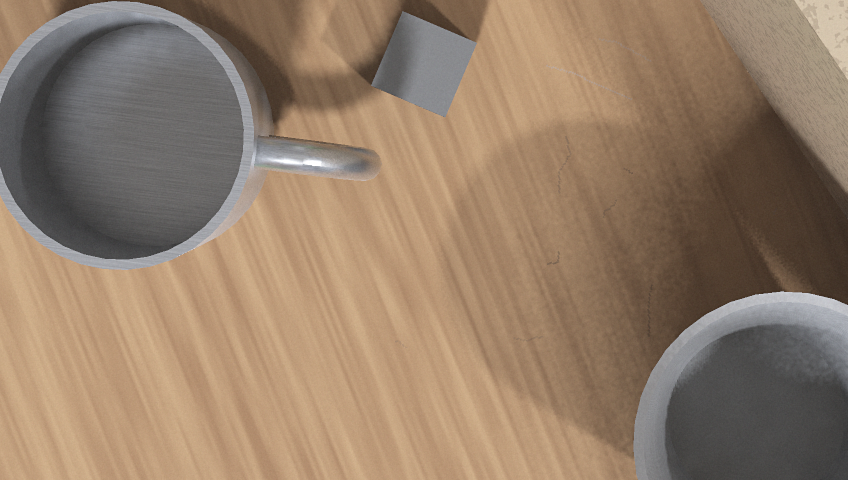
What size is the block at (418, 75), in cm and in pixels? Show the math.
Actual size ≈ 2.6 cm
Opposite edges: (407, 101), (439, 27)
Size in pixels = √((439 − 407)² + (101 − 27)²) = 81 px
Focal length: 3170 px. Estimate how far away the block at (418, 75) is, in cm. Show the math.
Depth = focal length × actual size ÷ size in pixels = 3170 × 2.6 ÷ 81 = 101.8 cm
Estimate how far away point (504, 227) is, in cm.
103.5
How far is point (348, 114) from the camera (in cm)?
103.4
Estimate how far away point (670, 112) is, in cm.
103.3
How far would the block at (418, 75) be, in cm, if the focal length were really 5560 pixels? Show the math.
Depth = focal length × actual size ÷ size in pixels = 5560 × 2.6 ÷ 81 = 178.5 cm
